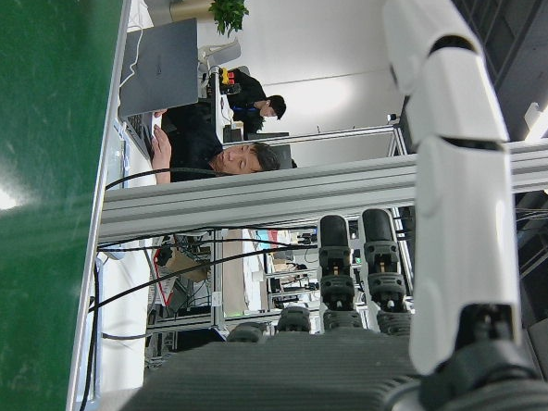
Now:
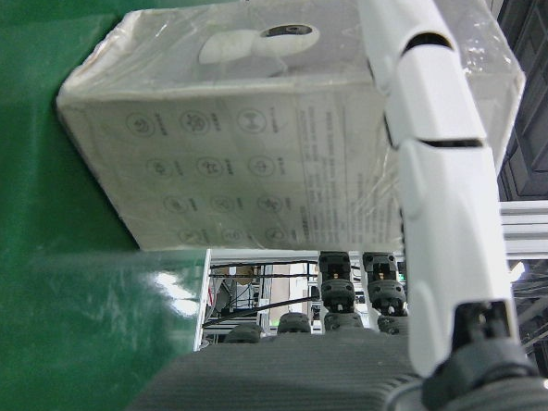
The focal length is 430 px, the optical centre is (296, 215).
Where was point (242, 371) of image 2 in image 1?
on the gripper
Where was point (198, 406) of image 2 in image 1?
on the gripper
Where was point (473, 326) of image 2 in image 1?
on the gripper
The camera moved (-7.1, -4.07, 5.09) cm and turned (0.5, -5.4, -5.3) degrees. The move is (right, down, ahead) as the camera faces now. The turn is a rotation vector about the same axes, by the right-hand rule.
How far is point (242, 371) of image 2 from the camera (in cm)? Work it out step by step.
In image 1: it moves with the camera, so can't triangulate
Depth by eye ≈ 9.4 cm
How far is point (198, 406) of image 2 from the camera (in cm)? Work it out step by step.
In image 1: it moves with the camera, so can't triangulate
Depth by eye ≈ 8.6 cm
